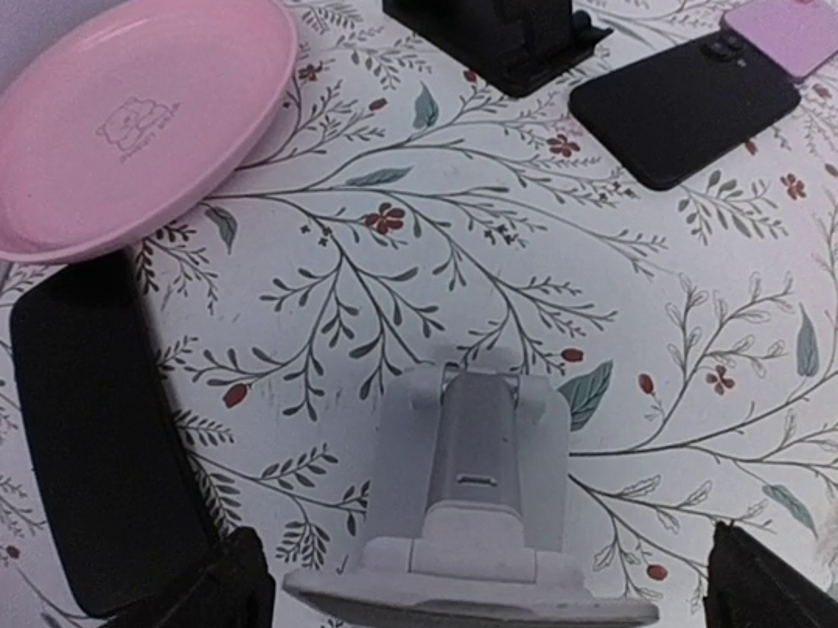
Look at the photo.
- the black phone at 129,521 lateral offset from jaws: left: 5.1 inches
- the black phone at 129,521 distance along gripper axis: 1.5 inches
